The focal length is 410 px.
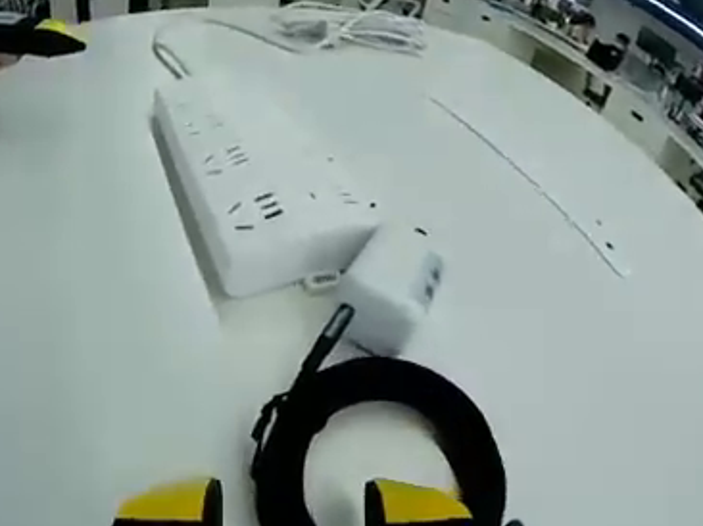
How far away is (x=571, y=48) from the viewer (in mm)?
2365

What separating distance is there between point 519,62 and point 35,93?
3.269ft

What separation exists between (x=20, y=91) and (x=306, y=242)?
1.276 ft

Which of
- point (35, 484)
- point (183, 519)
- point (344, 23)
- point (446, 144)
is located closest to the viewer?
point (183, 519)

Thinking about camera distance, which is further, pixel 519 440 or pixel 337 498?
pixel 519 440

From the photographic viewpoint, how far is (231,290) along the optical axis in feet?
0.570

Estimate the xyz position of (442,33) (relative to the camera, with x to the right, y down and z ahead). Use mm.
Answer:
(229, -541, 828)

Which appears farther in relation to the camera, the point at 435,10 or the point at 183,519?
the point at 435,10

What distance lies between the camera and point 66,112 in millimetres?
269

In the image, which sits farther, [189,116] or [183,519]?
[189,116]

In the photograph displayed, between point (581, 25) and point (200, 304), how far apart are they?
466.1cm

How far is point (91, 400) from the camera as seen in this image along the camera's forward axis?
12.7 centimetres

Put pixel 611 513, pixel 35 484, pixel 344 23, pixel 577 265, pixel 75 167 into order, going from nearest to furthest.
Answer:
pixel 35 484, pixel 611 513, pixel 75 167, pixel 577 265, pixel 344 23

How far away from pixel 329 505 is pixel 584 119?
0.791 m

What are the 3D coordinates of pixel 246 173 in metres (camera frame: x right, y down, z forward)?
(-0.051, -0.046, 0.196)

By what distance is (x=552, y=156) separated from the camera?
0.422m

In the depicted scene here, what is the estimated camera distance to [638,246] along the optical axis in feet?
1.117

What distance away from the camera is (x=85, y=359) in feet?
0.449

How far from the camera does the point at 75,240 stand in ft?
0.582

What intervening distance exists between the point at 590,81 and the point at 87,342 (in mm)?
3282

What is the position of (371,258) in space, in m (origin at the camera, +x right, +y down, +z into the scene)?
(0.008, -0.002, 0.165)

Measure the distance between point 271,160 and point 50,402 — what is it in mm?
157

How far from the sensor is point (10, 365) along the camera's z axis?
12.2 cm
